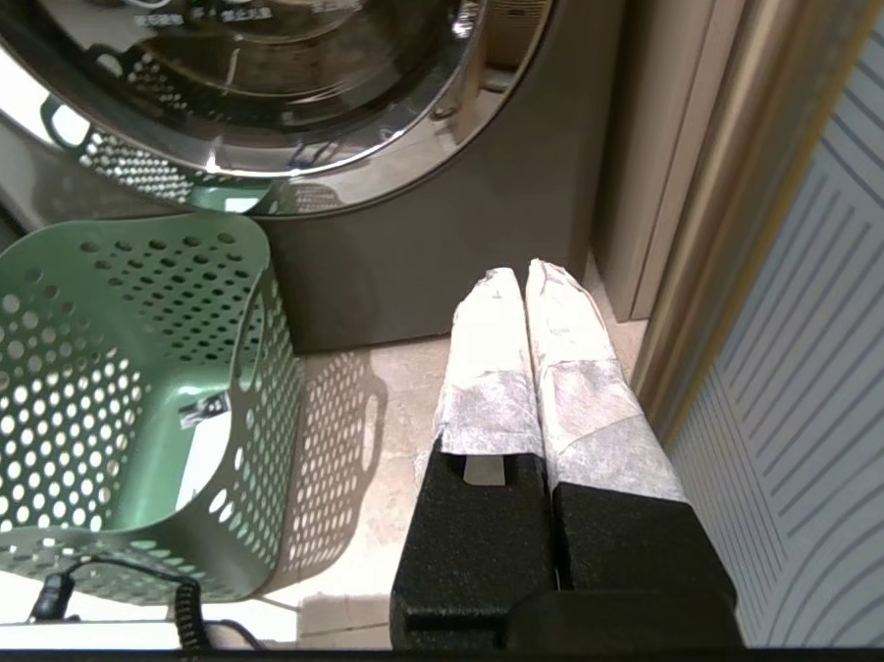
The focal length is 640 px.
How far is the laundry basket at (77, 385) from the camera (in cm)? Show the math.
True span ≈ 36.4 cm
Edge pixels: (54, 571), (98, 222)
Span in the image = sqrt((98 - 54)^2 + (571 - 222)^2) = 352 px
Depth = focal length * true span / span in the image = 640 * 36.4 / 352 = 66.2 cm
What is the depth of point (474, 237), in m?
0.78
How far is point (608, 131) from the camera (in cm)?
75.8
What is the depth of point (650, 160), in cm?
71.9
